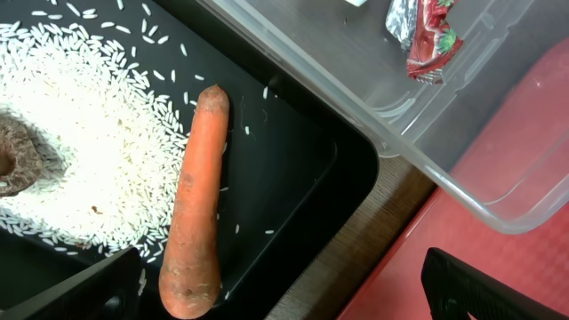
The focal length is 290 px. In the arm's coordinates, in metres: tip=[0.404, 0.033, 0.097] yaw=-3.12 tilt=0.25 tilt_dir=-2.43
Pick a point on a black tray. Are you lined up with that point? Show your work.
Black tray: pixel (300, 168)
Spot straight below the gripper: (253, 165)
Offset right in the image ≈ 0.033 m
Offset up in the image ≈ -0.004 m
Image right, in the arm's axes = (cos(yaw), sin(yaw)) = (cos(-3.12), sin(-3.12)) = (-1.000, -0.022)
Image up, in the arm's axes = (-sin(yaw), cos(yaw)) = (0.022, -1.000)
Move = offset right × image right + offset up × image up = 0.033 × (-1.000, -0.022) + (-0.004) × (0.022, -1.000) = (-0.033, 0.003) m
Target = tip + move = (0.404, 0.033) + (-0.033, 0.003) = (0.371, 0.036) m
Length of the move = √((-0.033)² + 0.003²) = 0.033 m
Lined up (within 0.02 m)? 0.033 ≥ 0.02, so no
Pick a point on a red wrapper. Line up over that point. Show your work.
Red wrapper: pixel (437, 44)
Spot straight below the gripper: (253, 165)
Offset right in the image ≈ 0.104 m
Offset up in the image ≈ 0.077 m
Image right, in the arm's axes = (cos(yaw), sin(yaw)) = (cos(-3.12), sin(-3.12)) = (-1.000, -0.022)
Image up, in the arm's axes = (-sin(yaw), cos(yaw)) = (0.022, -1.000)
Move = offset right × image right + offset up × image up = 0.104 × (-1.000, -0.022) + 0.077 × (0.022, -1.000) = (-0.102, -0.079) m
Target = tip + move = (0.404, 0.033) + (-0.102, -0.079) = (0.302, -0.046) m
Length of the move = √((-0.102)² + (-0.079)²) = 0.129 m
Lined up before the move (within 0.02 m)? 0.129 ≥ 0.02, so no
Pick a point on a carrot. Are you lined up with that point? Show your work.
Carrot: pixel (190, 279)
Spot straight below the gripper: (253, 165)
Offset right in the image ≈ -0.041 m
Offset up in the image ≈ -0.058 m
Image right, in the arm's axes = (cos(yaw), sin(yaw)) = (cos(-3.12), sin(-3.12)) = (-1.000, -0.022)
Image up, in the arm's axes = (-sin(yaw), cos(yaw)) = (0.022, -1.000)
Move = offset right × image right + offset up × image up = -0.041 × (-1.000, -0.022) + (-0.058) × (0.022, -1.000) = (0.040, 0.059) m
Target = tip + move = (0.404, 0.033) + (0.040, 0.059) = (0.444, 0.092) m
Length of the move = √(0.040² + 0.059²) = 0.071 m
Lined up (within 0.02 m)? 0.071 ≥ 0.02, so no
